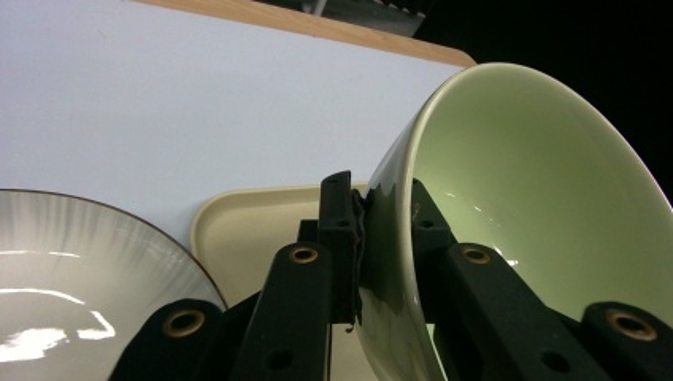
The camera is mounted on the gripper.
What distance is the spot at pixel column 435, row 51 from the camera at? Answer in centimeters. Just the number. 61.5
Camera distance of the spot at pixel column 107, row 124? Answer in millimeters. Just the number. 226
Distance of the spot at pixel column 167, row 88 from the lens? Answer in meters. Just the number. 0.268
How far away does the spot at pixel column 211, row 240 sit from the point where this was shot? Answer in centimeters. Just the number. 20.4
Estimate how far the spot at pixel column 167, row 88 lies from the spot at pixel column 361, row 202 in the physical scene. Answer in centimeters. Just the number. 23.5
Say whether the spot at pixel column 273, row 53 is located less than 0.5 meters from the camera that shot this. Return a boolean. true
